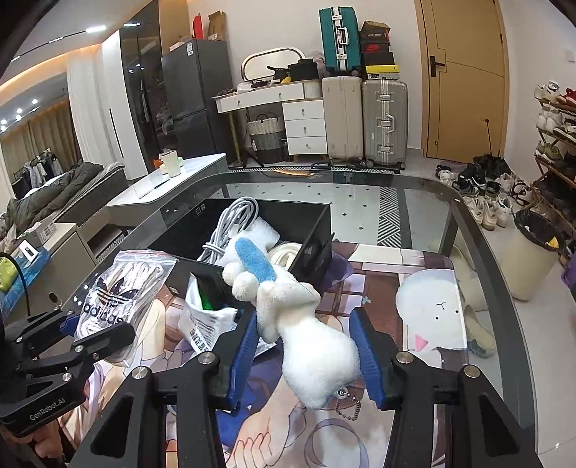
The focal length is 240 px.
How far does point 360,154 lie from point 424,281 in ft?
5.718

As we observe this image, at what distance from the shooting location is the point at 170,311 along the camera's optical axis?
0.245 meters

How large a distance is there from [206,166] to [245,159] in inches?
51.32

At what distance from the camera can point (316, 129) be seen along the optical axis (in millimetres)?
1784

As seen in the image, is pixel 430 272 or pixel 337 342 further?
pixel 430 272

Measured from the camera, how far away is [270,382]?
165 mm

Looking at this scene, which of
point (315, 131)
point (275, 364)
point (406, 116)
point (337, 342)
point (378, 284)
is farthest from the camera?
point (315, 131)

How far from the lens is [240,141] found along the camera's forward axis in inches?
90.81

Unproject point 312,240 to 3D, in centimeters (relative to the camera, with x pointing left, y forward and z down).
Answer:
(-2.1, 20.6, 0.6)

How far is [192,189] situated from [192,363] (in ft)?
2.072

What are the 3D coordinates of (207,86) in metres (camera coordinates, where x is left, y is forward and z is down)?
(0.787, 1.834, -1.417)

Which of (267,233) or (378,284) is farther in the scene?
(267,233)

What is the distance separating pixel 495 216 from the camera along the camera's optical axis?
879mm

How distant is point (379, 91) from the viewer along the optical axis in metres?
1.392

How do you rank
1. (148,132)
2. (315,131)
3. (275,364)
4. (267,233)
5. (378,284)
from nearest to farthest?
1. (275,364)
2. (378,284)
3. (267,233)
4. (315,131)
5. (148,132)

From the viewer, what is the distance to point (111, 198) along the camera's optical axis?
58.40 inches

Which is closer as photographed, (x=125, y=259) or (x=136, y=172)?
(x=125, y=259)

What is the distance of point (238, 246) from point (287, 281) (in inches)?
1.40

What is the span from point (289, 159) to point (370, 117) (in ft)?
2.740

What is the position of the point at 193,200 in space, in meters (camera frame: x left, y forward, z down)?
(0.262, 0.613, -0.095)

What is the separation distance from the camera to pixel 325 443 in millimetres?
116

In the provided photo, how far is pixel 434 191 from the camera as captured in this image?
456 mm

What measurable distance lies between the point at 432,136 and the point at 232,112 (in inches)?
75.72
